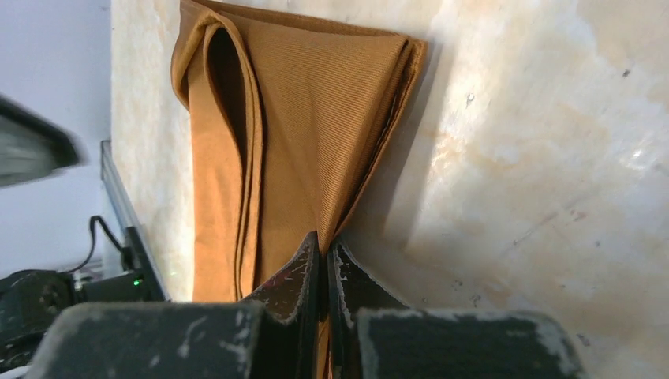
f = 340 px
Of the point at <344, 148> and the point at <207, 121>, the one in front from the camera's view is the point at <344, 148>.
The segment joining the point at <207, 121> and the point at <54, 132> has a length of 9.5 centimetres.
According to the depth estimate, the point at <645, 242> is 7.5 centimetres from the camera.
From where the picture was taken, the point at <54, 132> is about 12.6 centimetres away.
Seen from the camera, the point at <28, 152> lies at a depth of 11.9 centimetres.
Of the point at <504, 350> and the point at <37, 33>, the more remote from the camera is the point at <37, 33>.
